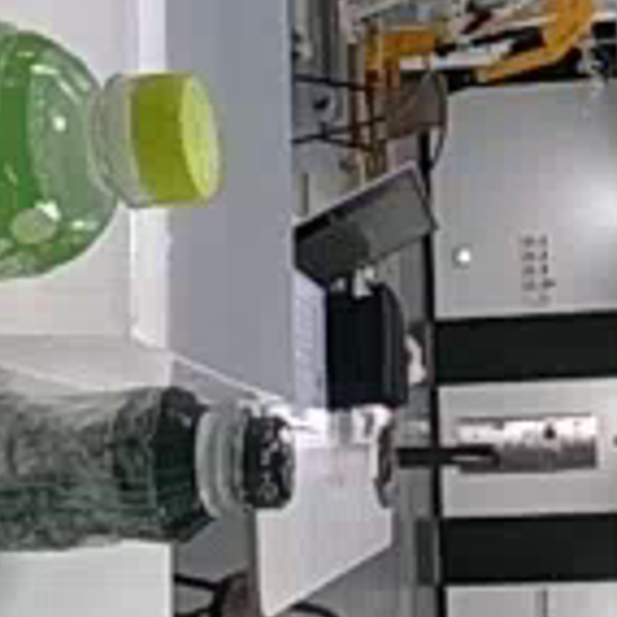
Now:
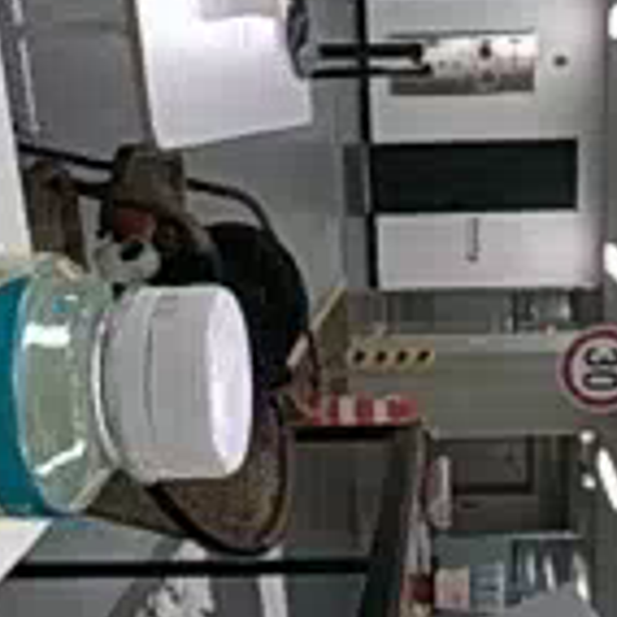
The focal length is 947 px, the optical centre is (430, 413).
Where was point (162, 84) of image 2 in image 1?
[271, 559]
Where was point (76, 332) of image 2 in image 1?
out of view
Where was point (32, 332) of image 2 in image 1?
out of view
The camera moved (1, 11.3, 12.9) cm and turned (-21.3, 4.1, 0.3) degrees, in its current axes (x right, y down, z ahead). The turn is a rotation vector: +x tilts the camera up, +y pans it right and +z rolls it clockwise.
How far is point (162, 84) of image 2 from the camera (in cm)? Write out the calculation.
Same point in image 1: (271, 559)
Lens distortion: small
With the camera's turn undone = (271, 559) rotated by (21.3, -4.1, -0.3) degrees = (197, 203)
Parallax in y = 203 - 84 = 119 px
Pixels from centre = 203 - 413 = -210 px
Depth = (focal length * move down - pixels from centre * move ahead) / parallax = (947 * 11.3 - (-210) * 12.9) / 119 = (10701.1 - (-2709)) / 119 = 13410.1 / 119 = 112.7 cm
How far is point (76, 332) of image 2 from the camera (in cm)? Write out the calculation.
Same point in image 1: out of view, so can't triangulate
Estimated depth ≈ 18.2 cm
